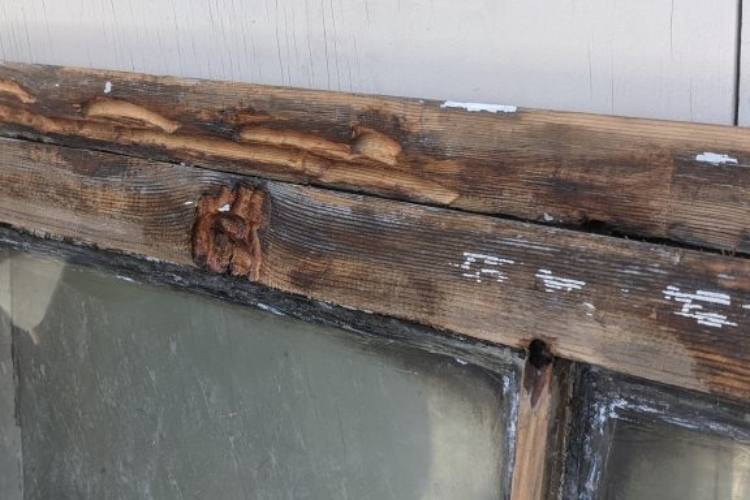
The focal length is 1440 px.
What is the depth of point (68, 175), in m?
0.731
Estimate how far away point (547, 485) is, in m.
0.597
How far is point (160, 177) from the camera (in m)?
0.695
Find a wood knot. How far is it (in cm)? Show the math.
Location: (229, 231)
Edge pixels: (222, 272), (240, 184)
Apparent span = √((240 - 222)² + (272 - 184)²) = 90 px
Real span ≈ 4.2 cm
Depth = focal length × real span / apparent span = 1440 × 4.2 / 90 = 67.2 cm
